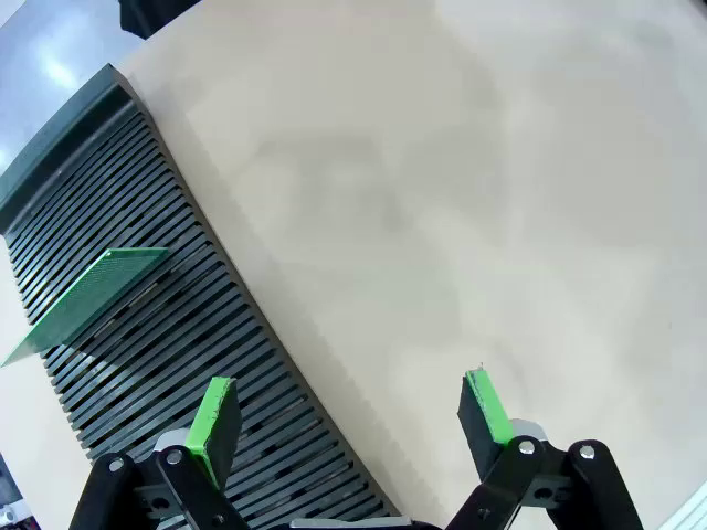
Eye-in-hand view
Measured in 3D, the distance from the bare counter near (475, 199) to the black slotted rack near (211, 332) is 18.7 centimeters.
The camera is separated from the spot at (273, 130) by 26.9 centimeters.
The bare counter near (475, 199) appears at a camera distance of 24.8 centimeters.
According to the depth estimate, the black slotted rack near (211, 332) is 23.5 centimeters from the camera.
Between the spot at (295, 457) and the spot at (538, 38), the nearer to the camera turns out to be the spot at (295, 457).
